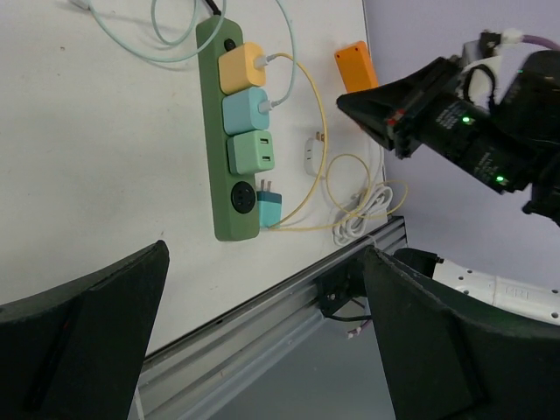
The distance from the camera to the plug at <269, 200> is 43 centimeters.
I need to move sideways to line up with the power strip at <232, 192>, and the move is 5 centimeters to the left.
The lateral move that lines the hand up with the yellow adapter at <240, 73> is 4 centimeters to the left.
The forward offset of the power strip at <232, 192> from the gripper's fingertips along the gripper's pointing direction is 17 centimeters.
